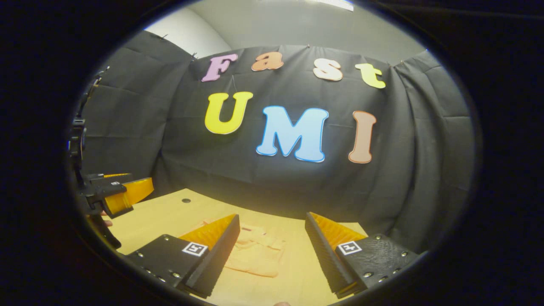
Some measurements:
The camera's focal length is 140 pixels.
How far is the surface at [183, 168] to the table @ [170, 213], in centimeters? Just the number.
38.4
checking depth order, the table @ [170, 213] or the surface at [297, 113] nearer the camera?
table @ [170, 213]
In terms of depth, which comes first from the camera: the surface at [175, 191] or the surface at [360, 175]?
surface at [360, 175]
